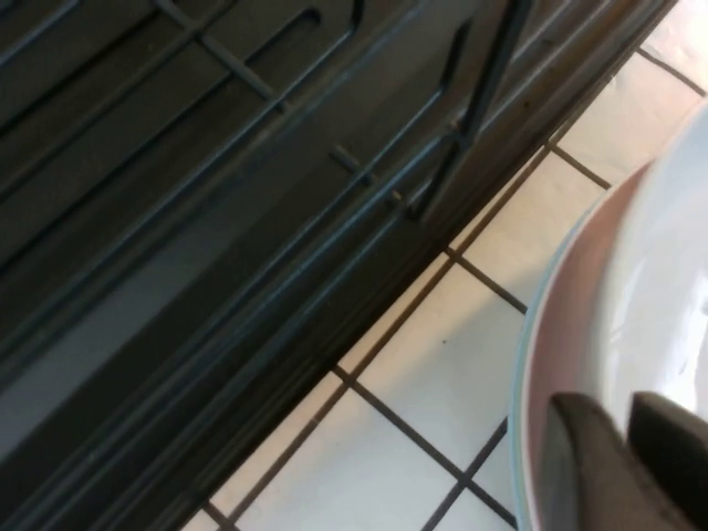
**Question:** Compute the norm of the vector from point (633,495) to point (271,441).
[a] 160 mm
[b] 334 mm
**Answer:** [a]

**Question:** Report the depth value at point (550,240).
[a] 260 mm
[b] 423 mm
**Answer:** [a]

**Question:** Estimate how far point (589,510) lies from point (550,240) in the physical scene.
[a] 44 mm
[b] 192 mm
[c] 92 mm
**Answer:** [b]

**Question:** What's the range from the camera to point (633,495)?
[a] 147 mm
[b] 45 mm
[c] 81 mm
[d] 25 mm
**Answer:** [c]

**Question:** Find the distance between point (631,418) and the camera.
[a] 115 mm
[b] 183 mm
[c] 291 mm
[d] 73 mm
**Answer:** [a]

